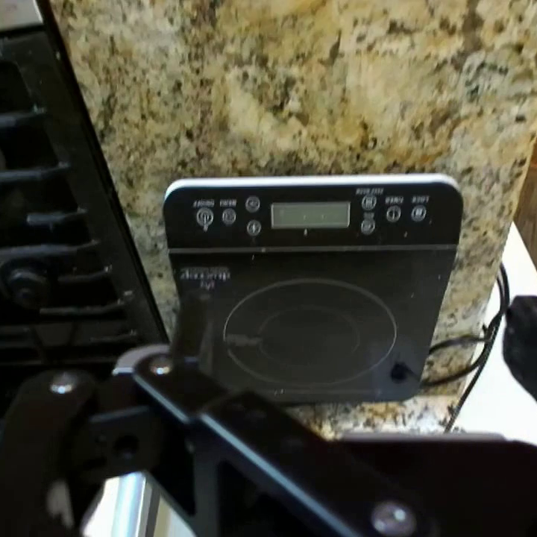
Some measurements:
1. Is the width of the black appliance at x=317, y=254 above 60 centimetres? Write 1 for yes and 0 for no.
0
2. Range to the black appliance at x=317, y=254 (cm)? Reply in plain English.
The black appliance at x=317, y=254 is at a depth of 55.3 centimetres.
